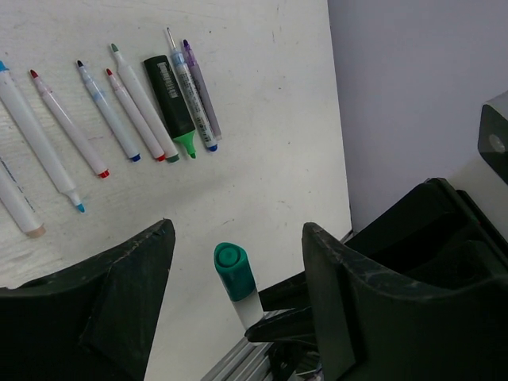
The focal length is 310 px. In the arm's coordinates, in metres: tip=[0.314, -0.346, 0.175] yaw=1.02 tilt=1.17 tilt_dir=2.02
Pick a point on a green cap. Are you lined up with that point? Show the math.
Green cap: pixel (186, 139)
Going straight down, the gripper lands at: (86, 214)
Gap right in the picture ≈ 0.087 m
Gap up in the picture ≈ 0.070 m
Picture right, in the arm's axes = (cos(yaw), sin(yaw)) = (cos(1.02), sin(1.02)) = (0.523, 0.852)
Picture up, in the arm's axes = (-sin(yaw), cos(yaw)) = (-0.852, 0.523)
Move = gap right · picture right + gap up · picture up = 0.087 · (0.523, 0.852) + 0.070 · (-0.852, 0.523) = (-0.014, 0.111) m
New position = tip + move = (0.314, -0.346) + (-0.014, 0.111) = (0.300, -0.235) m
Length of the move = √((-0.014)² + 0.111²) = 0.112 m
Lined up (within 0.02 m)? 0.112 ≥ 0.02, so no
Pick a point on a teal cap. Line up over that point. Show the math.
Teal cap: pixel (230, 257)
Going straight down, the gripper lands at: (86, 214)
Gap right in the picture ≈ -0.020 m, after correcting for the viewing angle (in raw pixels, the point is right of the landing spot)
Gap up in the picture ≈ -0.009 m
Picture right, in the arm's axes = (cos(yaw), sin(yaw)) = (cos(1.02), sin(1.02)) = (0.523, 0.852)
Picture up, in the arm's axes = (-sin(yaw), cos(yaw)) = (-0.852, 0.523)
Move = gap right · picture right + gap up · picture up = -0.020 · (0.523, 0.852) + (-0.009) · (-0.852, 0.523) = (-0.003, -0.022) m
New position = tip + move = (0.314, -0.346) + (-0.003, -0.022) = (0.311, -0.368) m
Length of the move = √((-0.003)² + (-0.022)²) = 0.022 m
Lined up to begin with (within 0.02 m)? 0.022 ≥ 0.02, so no
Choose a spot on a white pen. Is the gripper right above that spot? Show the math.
White pen: pixel (125, 140)
Going straight down, the gripper lands at: (86, 214)
Gap right in the picture ≈ 0.028 m
Gap up in the picture ≈ 0.062 m
Picture right, in the arm's axes = (cos(yaw), sin(yaw)) = (cos(1.02), sin(1.02)) = (0.523, 0.852)
Picture up, in the arm's axes = (-sin(yaw), cos(yaw)) = (-0.852, 0.523)
Move = gap right · picture right + gap up · picture up = 0.028 · (0.523, 0.852) + 0.062 · (-0.852, 0.523) = (-0.038, 0.056) m
New position = tip + move = (0.314, -0.346) + (-0.038, 0.056) = (0.276, -0.290) m
Length of the move = √((-0.038)² + 0.056²) = 0.068 m
Lined up (within 0.02 m)? 0.068 ≥ 0.02, so no
